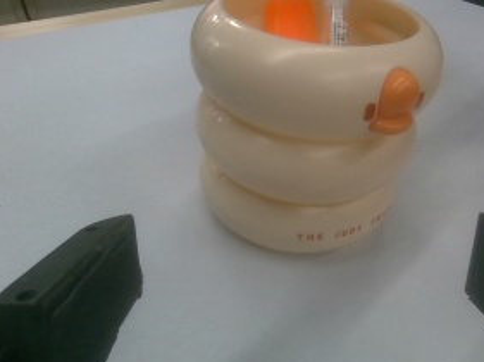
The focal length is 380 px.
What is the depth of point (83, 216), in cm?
19.4
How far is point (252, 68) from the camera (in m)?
0.123
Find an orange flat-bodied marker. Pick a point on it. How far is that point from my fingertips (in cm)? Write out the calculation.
Where the fingertips would meet: pixel (299, 232), depth ≈ 11.4 cm
Orange flat-bodied marker: pixel (293, 23), depth ≈ 17.2 cm
Forward = object depth - fingertip depth = 17.2 - 11.4 = 5.8 cm
Right of the fingertips ≈ 0.2 cm
Down from the fingertips ≈ -9.2 cm
Distance = sqrt(forward^2 + right^2 + down^2) = sqrt(5.8^2 + 0.2^2 + (-9.2)^2) = 10.9 cm
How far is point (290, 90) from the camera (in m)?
0.120
